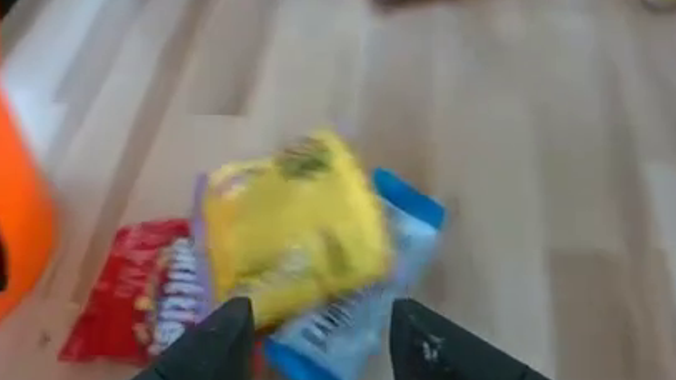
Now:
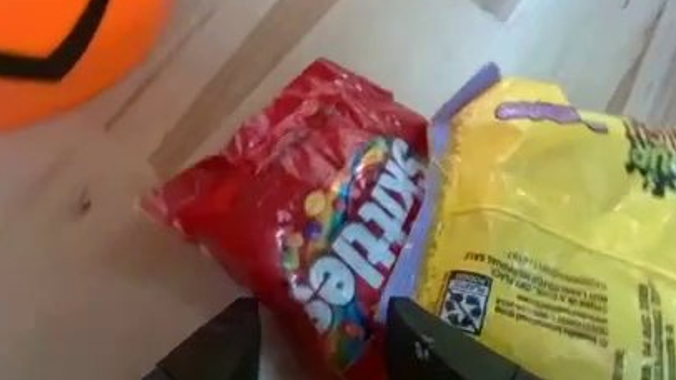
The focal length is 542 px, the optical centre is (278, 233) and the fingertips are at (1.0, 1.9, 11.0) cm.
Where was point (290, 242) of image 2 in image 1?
[138, 329]
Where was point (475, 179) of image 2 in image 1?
[217, 228]
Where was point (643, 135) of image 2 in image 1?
[287, 156]
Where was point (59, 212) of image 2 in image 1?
[35, 348]
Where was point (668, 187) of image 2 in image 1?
[315, 172]
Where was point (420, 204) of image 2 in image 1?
[198, 263]
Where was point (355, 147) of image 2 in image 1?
[153, 260]
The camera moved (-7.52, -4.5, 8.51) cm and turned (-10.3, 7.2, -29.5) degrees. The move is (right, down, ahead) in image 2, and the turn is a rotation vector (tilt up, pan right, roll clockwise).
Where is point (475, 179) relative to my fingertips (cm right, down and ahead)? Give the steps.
Match in image 1: (217, 228)
Lens distortion: small
Corrected for the turn = (217, 228) rotated by (10.3, -7.2, 29.5) degrees = (184, 84)
Parallax in x = 184 − 475 = -291 px
Pixels from centre = 184 − 278 = -94 px
Depth = (focal length × move right − pixels from centre × move ahead) / parallax = (542 × (-7.52) − (-94) × 8.51) / (-291) = (-4075.84 − (-799.94)) / (-291) = -3275.9 / (-291) = 11.3 cm
Right of the camera = (x − centre x) × depth / focal length = (475 − 278) × 11.3 / 542 = 4.1 cm
Down from the camera = (y − centre y) × depth / focal length = (179 − 233) × 11.3 / 542 = -1.1 cm
From the fingertips = (right, down, depth) − fingertips = (4.1, -1.1, 11.3) − (1.0, 1.9, 11.0) = (3.1, -3.0, 0.3) cm
Between the fingers? no
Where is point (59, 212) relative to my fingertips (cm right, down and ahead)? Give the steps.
Match in image 1: (35, 348)
Lens distortion: small
Corrected for the turn = (35, 348) rotated by (10.3, -7.2, 29.5) degrees = (-52, 97)
Parallax in y = 97 − 212 = -115 px
Pixels from centre = 97 − 233 = -136 px
Depth = (focal length × move down − pixels from centre × move ahead) / parallax = (542 × (-4.5) − (-136) × 8.51) / (-115) = (-2439 − (-1157.36)) / (-115) = -1281.64 / (-115) = 11.1 cm
Right of the camera = (x − centre x) × depth / focal length = (59 − 278) × 11.1 / 542 = -4.5 cm
Down from the camera = (y − centre y) × depth / focal length = (212 − 233) × 11.1 / 542 = -0.4 cm
From the fingertips = (right, down, depth) − fingertips = (-4.5, -0.4, 11.1) − (1.0, 1.9, 11.0) = (-5.5, -2.3, 0.1) cm
Between the fingers? no
